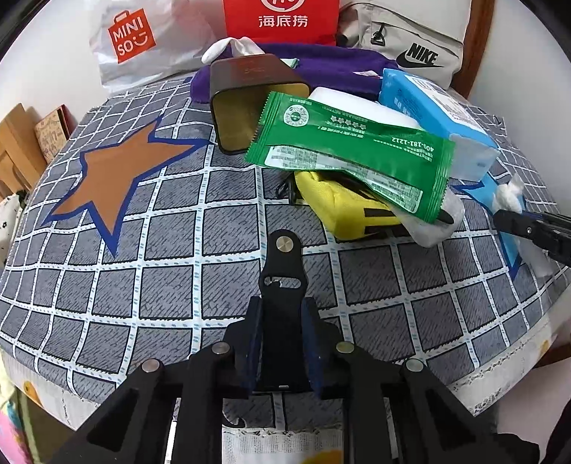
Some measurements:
<question>What distance is the surface at (432, 291) from the camera at? Measure in inches.</question>
<answer>approx. 5.0 in</answer>
<question>The surface at (415, 125) and the surface at (129, 163): which of them is farther from the lens?</question>
<answer>the surface at (129, 163)</answer>
<question>What depth would a depth sensor at the camera report for the surface at (203, 157)? Measure in inches.</question>
<answer>approx. 7.2 in</answer>
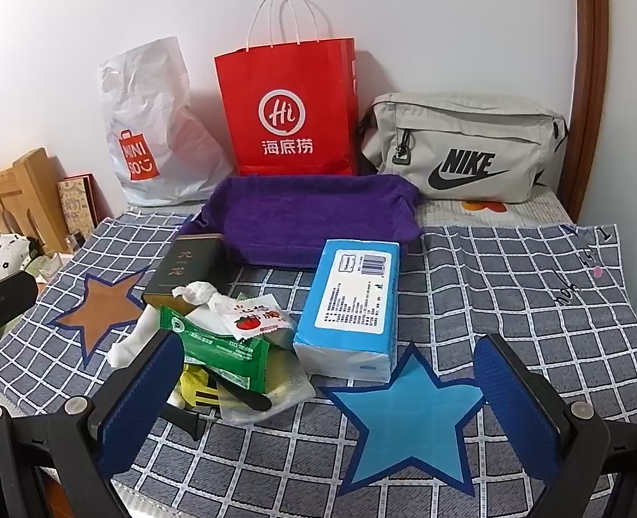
<question>What distance is the surface at (457, 111) from the camera at? Measure in inches.</question>
<answer>approx. 19.7 in</answer>
<question>The surface at (590, 42) and the surface at (317, 496): which of them is farther from the lens?</question>
<answer>the surface at (590, 42)</answer>
<question>What depth would a depth sensor at the camera report for the surface at (614, 279)? Measure in inches.</question>
<answer>approx. 14.3 in</answer>
